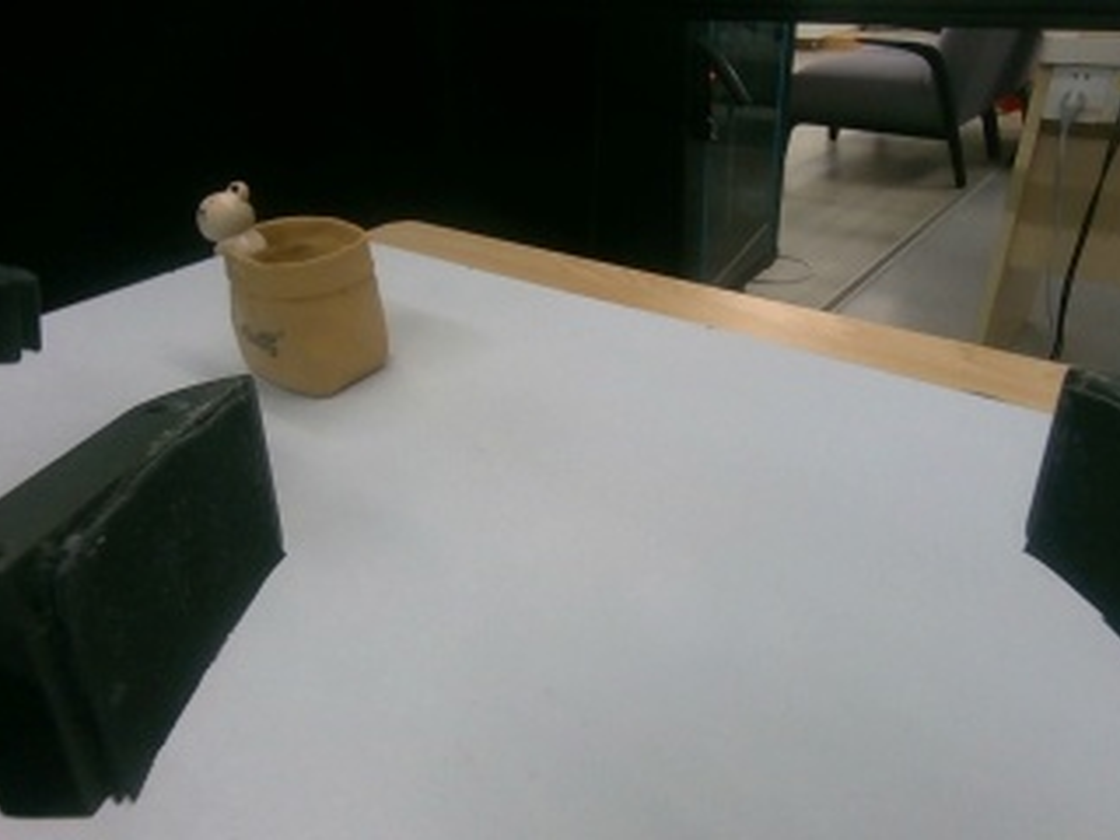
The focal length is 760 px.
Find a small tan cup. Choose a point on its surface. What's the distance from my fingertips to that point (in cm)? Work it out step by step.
Where the fingertips would meet: at (657, 478), depth ≈ 11.2 cm
Small tan cup: at (309, 306), depth ≈ 38.2 cm
Ahead = object depth − fingertip depth = 38.2 − 11.2 = 27.0 cm
Right of the fingertips ≈ -15.3 cm
Down from the fingertips ≈ -6.7 cm
Straight-line distance = √(ahead² + right² + down²) = √(27.0² + (-15.3)² + (-6.7)²) = 31.7 cm
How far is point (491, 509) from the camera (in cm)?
32.4
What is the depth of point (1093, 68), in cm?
121.6
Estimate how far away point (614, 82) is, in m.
1.393
